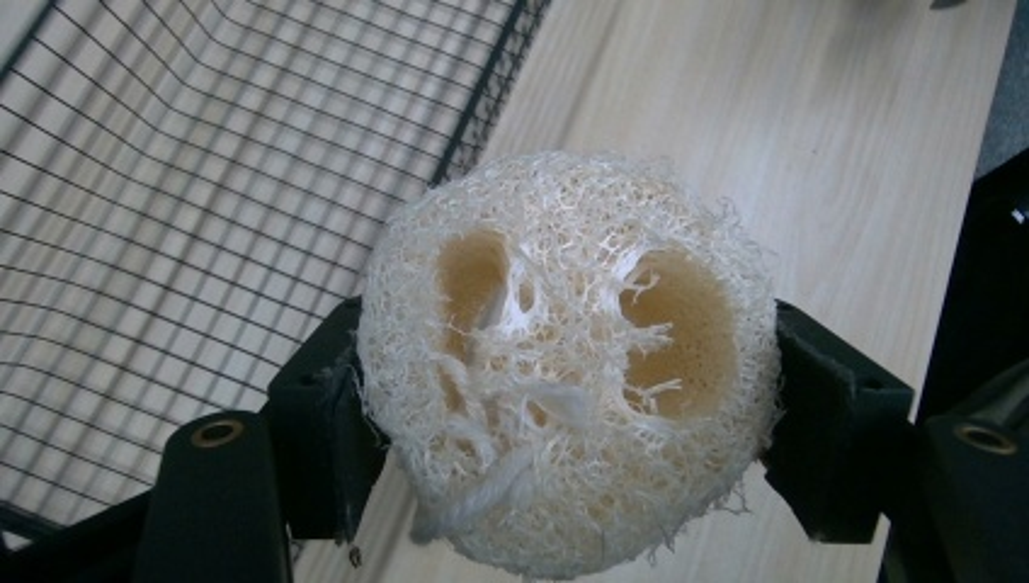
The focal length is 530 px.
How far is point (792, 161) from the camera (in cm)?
26.9
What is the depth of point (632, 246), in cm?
7.8
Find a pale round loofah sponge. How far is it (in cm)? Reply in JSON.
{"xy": [569, 353], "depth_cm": 7.4}
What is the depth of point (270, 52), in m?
0.26
